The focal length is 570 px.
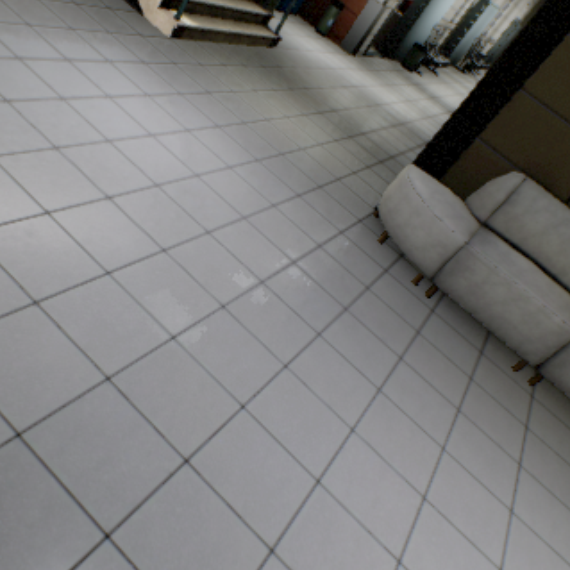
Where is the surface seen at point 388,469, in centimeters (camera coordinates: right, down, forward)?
(53, 99, 314)

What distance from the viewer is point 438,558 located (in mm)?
2878

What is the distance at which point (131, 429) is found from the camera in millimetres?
2355

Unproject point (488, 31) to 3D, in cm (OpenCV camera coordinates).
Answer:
(708, -903, 2143)

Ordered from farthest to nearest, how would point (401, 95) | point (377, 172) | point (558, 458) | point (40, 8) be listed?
point (401, 95) → point (377, 172) → point (40, 8) → point (558, 458)

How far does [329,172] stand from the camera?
19.7 ft

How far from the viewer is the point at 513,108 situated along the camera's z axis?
5159mm

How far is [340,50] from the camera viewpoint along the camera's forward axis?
37.0 feet

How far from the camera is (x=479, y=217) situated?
17.2 ft

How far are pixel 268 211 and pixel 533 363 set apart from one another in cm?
244

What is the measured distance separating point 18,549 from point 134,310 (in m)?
1.34

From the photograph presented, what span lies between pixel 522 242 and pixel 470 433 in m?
2.03

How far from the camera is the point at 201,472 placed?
2.41 m

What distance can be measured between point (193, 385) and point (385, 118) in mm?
7323

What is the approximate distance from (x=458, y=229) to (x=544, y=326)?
985mm

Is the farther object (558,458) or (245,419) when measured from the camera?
(558,458)

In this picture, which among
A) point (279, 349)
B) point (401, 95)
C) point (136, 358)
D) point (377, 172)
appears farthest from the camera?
point (401, 95)

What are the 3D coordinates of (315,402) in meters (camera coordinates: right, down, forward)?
(0.15, 0.65, 3.19)

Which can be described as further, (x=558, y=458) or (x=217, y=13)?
(x=217, y=13)

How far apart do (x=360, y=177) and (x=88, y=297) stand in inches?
167

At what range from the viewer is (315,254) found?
4476 mm

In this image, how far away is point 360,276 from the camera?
15.2 feet

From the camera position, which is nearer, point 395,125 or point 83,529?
point 83,529
